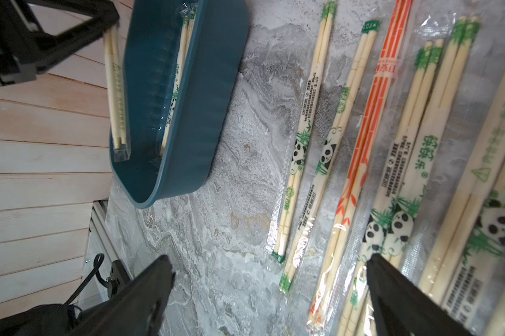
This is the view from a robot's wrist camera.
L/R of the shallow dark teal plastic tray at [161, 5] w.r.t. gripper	left
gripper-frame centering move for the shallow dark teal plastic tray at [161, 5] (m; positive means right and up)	-0.142, 0.125
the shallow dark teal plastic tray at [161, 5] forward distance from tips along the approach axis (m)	0.243
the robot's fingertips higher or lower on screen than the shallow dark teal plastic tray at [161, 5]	lower
